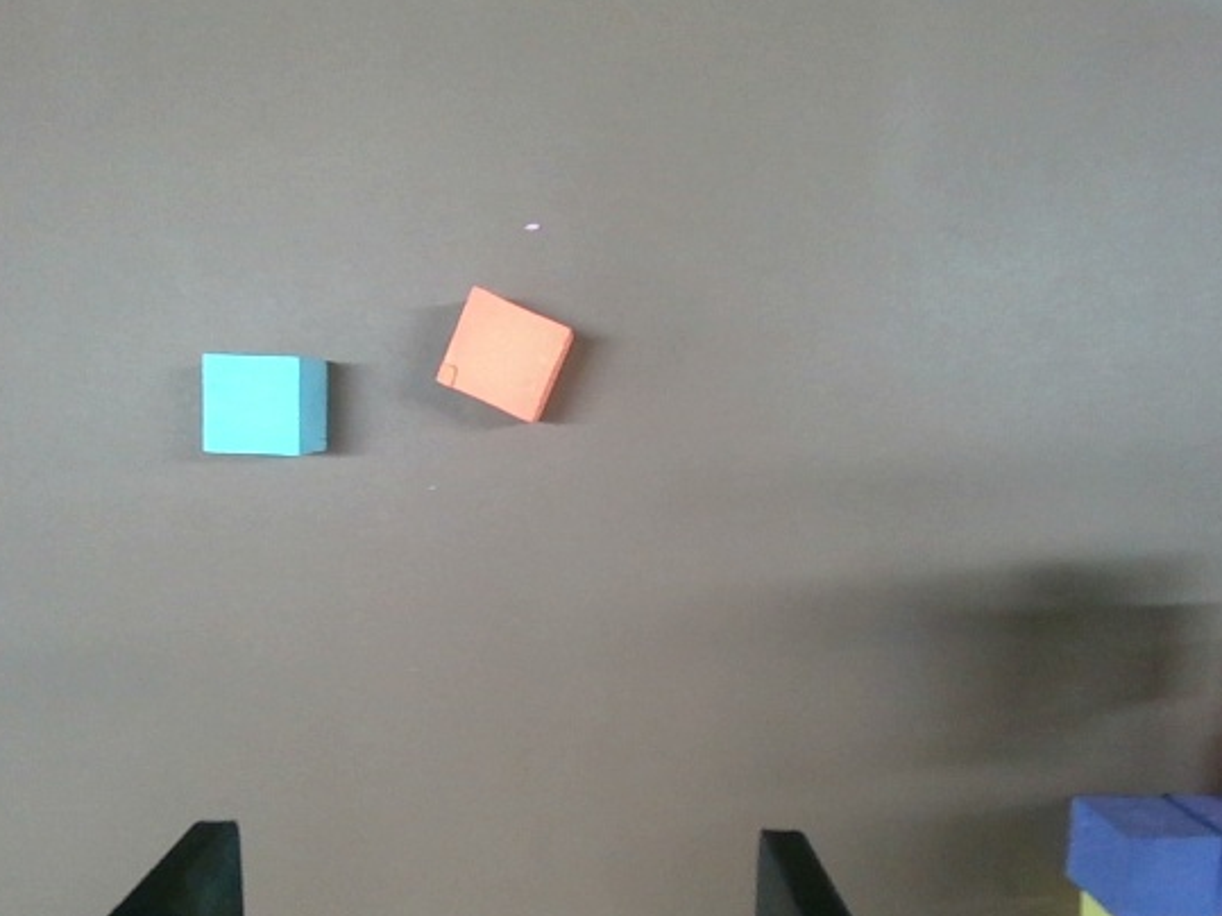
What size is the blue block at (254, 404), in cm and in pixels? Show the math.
Physical span ≈ 7.4 cm
Edges: (202, 404), (325, 404)
Span in pixels = 325 - 202 = 123 px
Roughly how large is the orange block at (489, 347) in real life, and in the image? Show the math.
Physical span ≈ 6.5 cm
Edges: (454, 332), (555, 377)
Span in pixels = √((555 - 454)² + (377 - 332)²) = 111 px
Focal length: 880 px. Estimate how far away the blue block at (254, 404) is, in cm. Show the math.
Depth = focal length × physical span / span in pixels = 880 × 7.4 / 123 = 52.9 cm
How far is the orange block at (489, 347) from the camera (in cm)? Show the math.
Depth = focal length × physical span / span in pixels = 880 × 6.5 / 111 = 51.5 cm
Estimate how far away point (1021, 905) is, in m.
0.624
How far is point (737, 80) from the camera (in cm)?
54.6
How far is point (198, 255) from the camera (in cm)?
57.1
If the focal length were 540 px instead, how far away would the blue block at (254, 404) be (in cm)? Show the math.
Depth = focal length × physical span / span in pixels = 540 × 7.4 / 123 = 32.5 cm
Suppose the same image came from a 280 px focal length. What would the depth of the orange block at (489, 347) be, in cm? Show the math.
Depth = focal length × physical span / span in pixels = 280 × 6.5 / 111 = 16.4 cm
